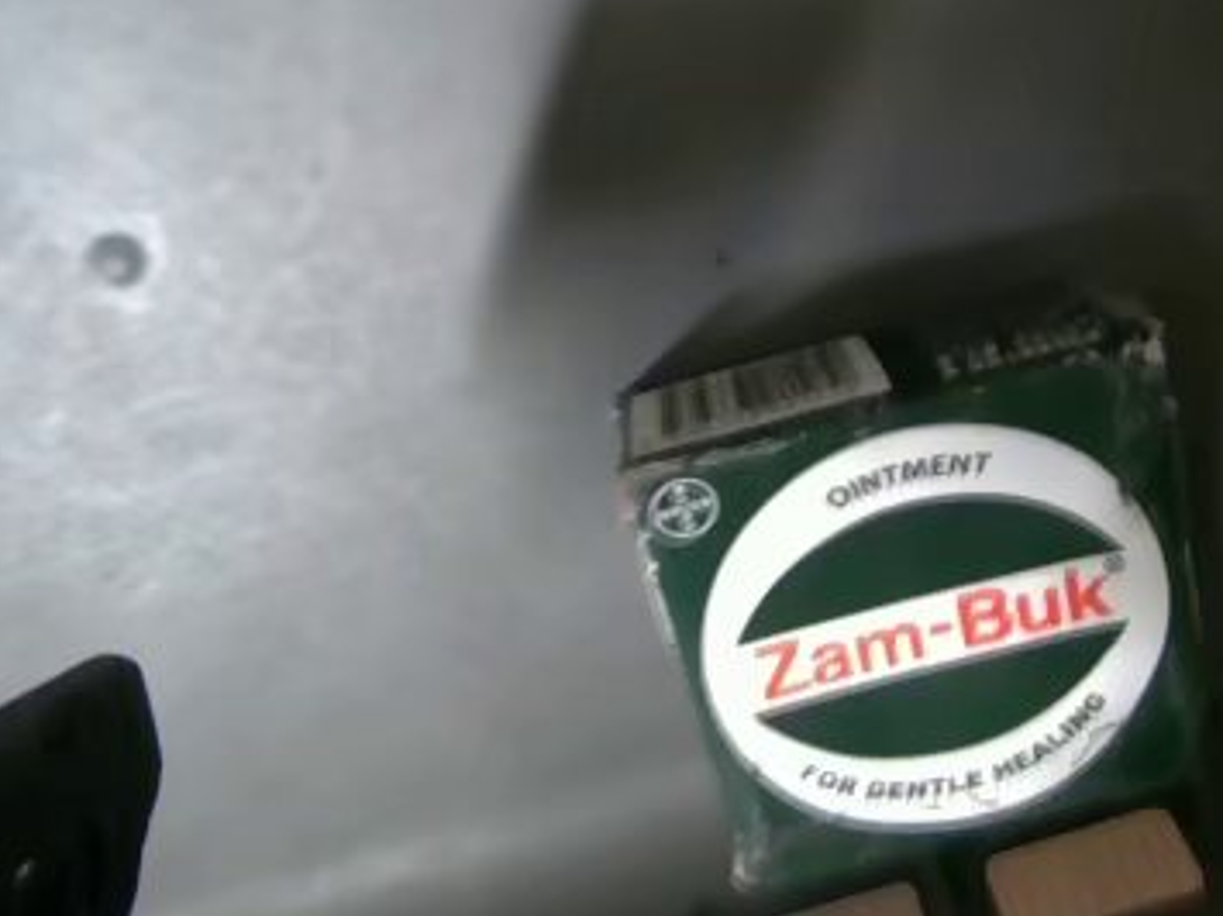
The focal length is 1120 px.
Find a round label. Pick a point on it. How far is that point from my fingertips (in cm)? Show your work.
Where the fingertips would meet: at (658, 724), depth ≈ 9.5 cm
Round label: at (931, 631), depth ≈ 13.3 cm
Forward = object depth - fingertip depth = 13.3 - 9.5 = 3.8 cm
Right of the fingertips ≈ 3.2 cm
Down from the fingertips ≈ 0.2 cm
Distance = sqrt(forward^2 + right^2 + down^2) = sqrt(3.8^2 + 3.2^2 + 0.2^2) = 5.0 cm
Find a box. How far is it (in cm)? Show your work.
Pixel: (911, 514)
Opposite edges: (672, 644), (1186, 529)
Size in pixels = sqrt((1186 - 672)^2 + (644 - 529)^2) = 527 px
True size ≈ 6.2 cm
Distance from the camera = focal length * true size / size in pixels = 1120 * 6.2 / 527 = 13.2 cm
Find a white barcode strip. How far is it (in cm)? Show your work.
Pixel: (787, 383)
Opposite edges: (629, 429), (878, 361)
Size in pixels = sqrt((878 - 629)^2 + (429 - 361)^2) = 258 px
True size ≈ 3.0 cm
Distance from the camera = focal length * true size / size in pixels = 1120 * 3.0 / 258 = 13.0 cm
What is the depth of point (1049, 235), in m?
0.137
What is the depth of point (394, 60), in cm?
12.8
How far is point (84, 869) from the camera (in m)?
0.089
